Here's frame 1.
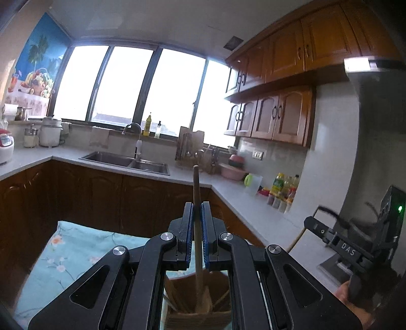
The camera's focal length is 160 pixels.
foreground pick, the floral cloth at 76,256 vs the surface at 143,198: The floral cloth at 76,256
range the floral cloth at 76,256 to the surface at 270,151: 1.62 m
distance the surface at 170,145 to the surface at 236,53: 1.35 m
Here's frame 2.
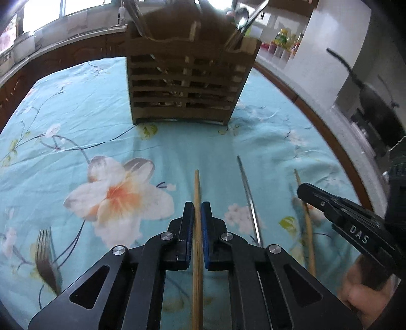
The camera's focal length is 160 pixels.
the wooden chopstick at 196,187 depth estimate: 0.16 m
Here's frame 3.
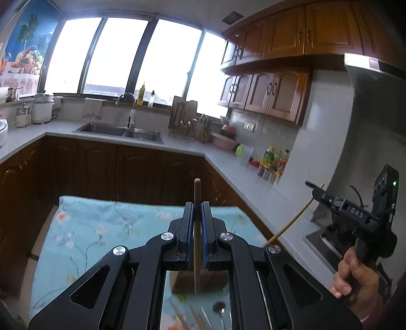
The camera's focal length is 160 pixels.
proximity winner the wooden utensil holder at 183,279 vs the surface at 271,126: The wooden utensil holder at 183,279
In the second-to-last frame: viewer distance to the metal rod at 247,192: 0.17 m
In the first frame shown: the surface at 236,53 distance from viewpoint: 1.44 m
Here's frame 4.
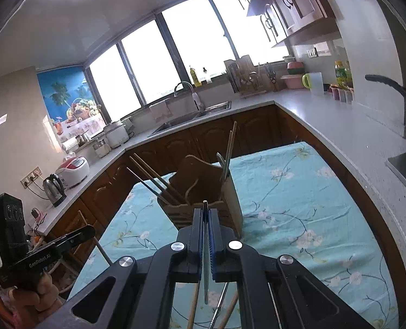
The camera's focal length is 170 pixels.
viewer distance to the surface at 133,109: 2.09 m
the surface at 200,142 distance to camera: 1.40 m
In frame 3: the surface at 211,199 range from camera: 1.12 m
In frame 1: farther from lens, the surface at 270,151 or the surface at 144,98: The surface at 144,98
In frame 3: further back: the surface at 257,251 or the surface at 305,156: The surface at 305,156
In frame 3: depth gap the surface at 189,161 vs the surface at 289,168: 0.46 m
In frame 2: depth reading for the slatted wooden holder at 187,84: 0.17 m
